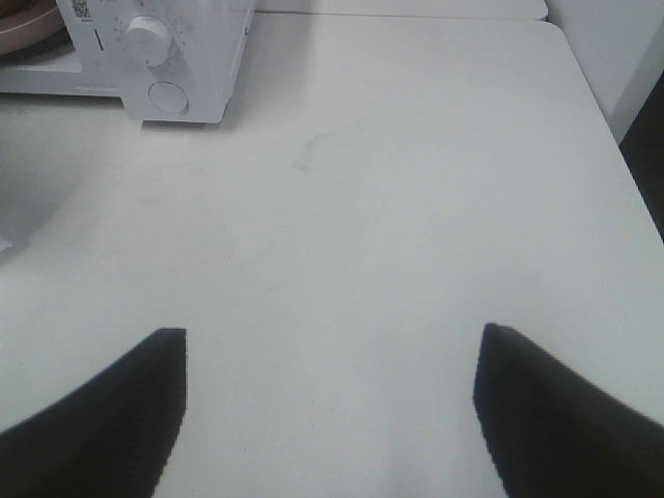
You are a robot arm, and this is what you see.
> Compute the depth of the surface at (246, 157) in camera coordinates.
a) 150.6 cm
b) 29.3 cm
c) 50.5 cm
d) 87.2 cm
c)
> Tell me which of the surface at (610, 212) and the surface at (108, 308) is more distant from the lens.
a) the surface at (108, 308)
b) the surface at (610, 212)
b)
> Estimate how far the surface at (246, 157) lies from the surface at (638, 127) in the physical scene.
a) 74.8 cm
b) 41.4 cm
b)
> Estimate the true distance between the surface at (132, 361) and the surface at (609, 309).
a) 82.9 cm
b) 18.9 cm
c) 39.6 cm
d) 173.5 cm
c)
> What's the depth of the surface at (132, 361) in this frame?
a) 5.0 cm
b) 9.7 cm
b)
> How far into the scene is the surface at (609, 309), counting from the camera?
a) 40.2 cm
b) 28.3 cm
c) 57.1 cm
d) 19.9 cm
a)
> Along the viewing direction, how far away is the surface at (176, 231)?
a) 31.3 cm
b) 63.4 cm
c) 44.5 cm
c)
